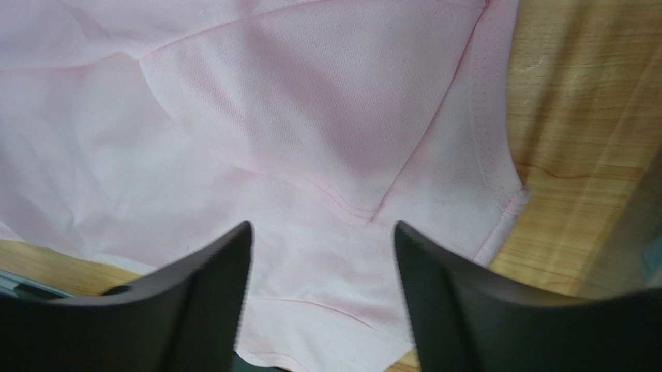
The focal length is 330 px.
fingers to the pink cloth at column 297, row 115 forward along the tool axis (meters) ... 0.071
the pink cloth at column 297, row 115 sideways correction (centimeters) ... left 1.6
